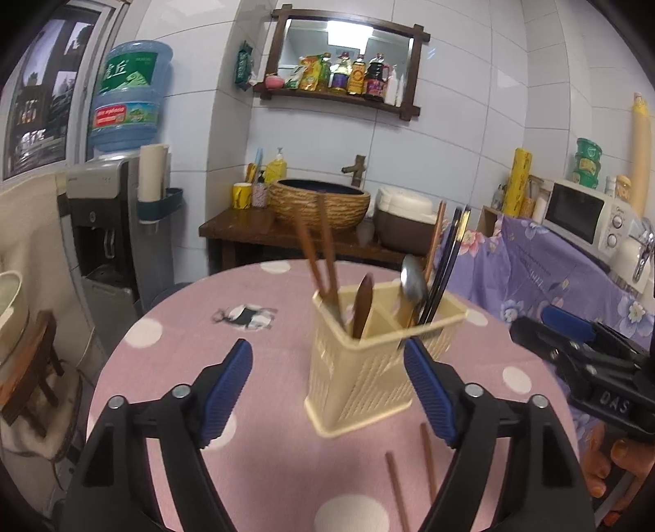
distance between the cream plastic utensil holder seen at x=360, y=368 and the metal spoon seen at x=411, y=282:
0.11 m
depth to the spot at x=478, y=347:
0.41 m
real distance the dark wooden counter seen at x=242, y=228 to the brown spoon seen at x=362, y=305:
0.68 m
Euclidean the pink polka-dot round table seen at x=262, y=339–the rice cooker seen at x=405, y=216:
0.56 m
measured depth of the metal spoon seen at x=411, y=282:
0.25 m
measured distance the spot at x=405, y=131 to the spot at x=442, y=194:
0.37 m
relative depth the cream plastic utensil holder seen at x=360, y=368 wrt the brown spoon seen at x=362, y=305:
-0.04 m
